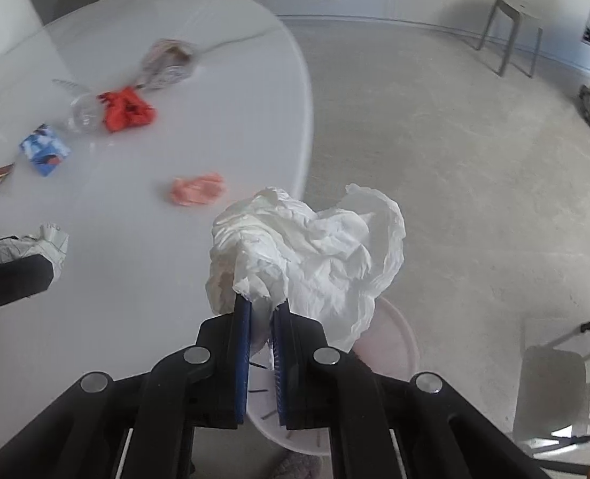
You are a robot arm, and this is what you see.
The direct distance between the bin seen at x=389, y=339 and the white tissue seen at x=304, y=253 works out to 42.0 centimeters.
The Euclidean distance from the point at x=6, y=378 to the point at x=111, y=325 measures 15.0 centimeters.
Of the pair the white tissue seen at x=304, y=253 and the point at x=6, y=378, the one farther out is the point at x=6, y=378.
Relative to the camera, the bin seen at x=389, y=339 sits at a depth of 48.9 centimeters.
